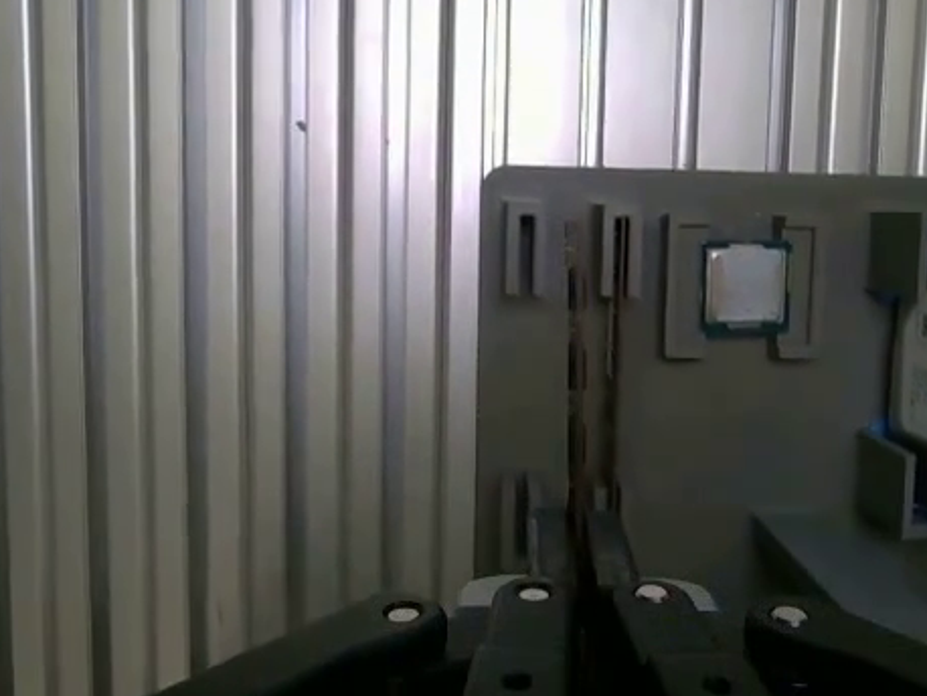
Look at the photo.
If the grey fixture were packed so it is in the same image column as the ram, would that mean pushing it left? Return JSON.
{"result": "yes"}
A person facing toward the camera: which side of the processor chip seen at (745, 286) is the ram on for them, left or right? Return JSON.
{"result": "right"}
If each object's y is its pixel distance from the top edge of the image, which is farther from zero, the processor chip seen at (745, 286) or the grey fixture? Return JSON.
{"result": "the grey fixture"}
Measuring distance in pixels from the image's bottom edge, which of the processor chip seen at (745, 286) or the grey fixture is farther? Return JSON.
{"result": "the processor chip"}
